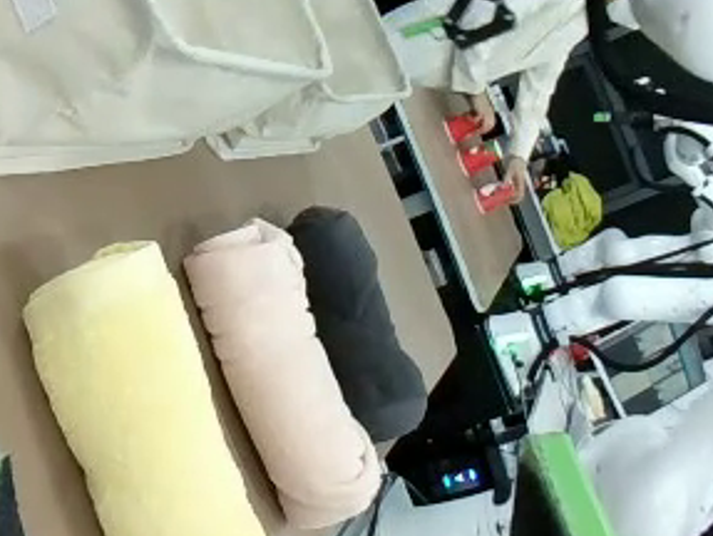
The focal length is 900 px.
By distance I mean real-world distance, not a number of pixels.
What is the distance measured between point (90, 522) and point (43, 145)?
0.658 ft

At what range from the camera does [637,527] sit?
0.996m

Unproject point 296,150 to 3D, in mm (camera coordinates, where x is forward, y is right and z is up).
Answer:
(914, -60, 121)

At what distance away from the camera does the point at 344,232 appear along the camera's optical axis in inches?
30.39

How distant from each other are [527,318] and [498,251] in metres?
0.368

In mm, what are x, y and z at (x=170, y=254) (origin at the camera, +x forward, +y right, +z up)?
(609, -128, 9)

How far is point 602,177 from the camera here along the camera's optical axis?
4.580m

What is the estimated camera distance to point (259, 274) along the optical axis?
1.955ft

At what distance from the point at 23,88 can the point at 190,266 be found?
21.1cm

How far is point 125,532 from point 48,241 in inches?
6.63

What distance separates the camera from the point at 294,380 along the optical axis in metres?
0.600

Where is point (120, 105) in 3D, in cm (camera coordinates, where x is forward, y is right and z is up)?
(44.4, -12.0, 8.3)

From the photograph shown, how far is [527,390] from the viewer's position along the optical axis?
2.360m

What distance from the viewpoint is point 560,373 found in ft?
9.177

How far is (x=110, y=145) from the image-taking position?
552mm

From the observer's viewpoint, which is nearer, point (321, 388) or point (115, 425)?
point (115, 425)

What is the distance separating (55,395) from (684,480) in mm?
789

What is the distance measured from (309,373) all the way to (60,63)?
0.282 meters

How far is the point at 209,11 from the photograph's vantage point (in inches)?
26.26
